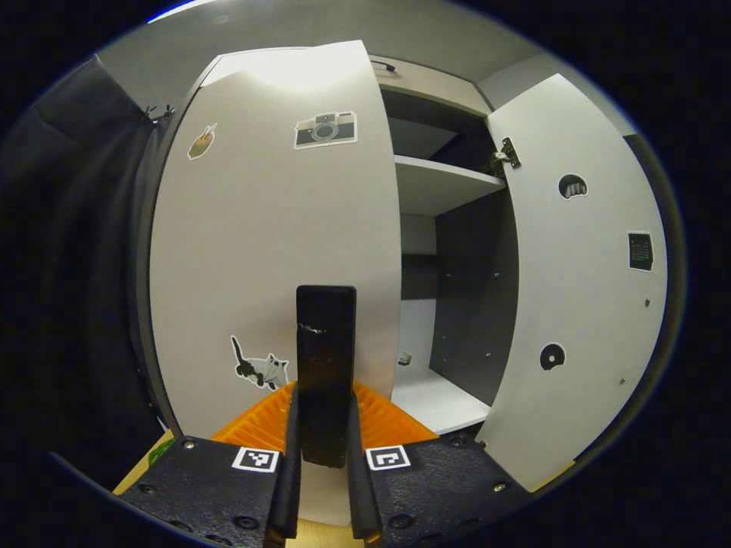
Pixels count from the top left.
depth offset the spot at pixel (467,214) relative to the spot at pixel (205,185) = 0.267 metres
the spot at pixel (175,208) z-depth = 0.174 metres
lens-to-spot at pixel (316,129) distance = 0.166 metres
true distance the spot at pixel (316,129) to the spot at pixel (205,185) = 0.115 metres
depth to the spot at pixel (199,198) = 0.174 metres
range the spot at pixel (331,174) to the spot at pixel (379,220) = 0.053 metres
camera depth of the spot at pixel (331,174) = 0.163 metres
